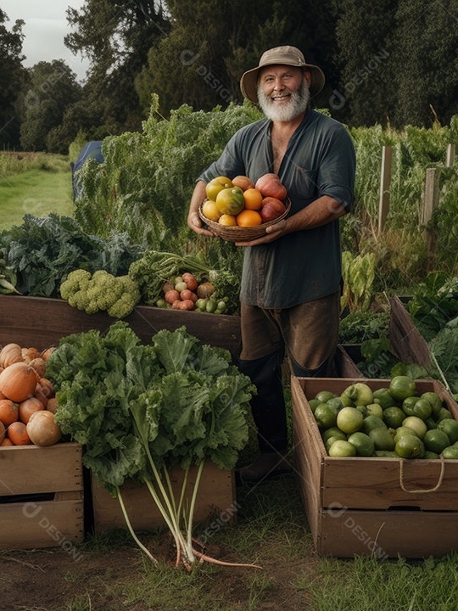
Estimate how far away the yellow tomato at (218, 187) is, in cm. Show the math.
Edge pixels: (207, 199), (230, 179)
Physical size ≈ 18.2 cm
Size in pixels = √((230 - 207)² + (199 - 179)²) = 30 px
Focal length ≈ 710 px
Depth = focal length × physical size / size in pixels = 710 × 18.2 / 30 = 430.7 cm
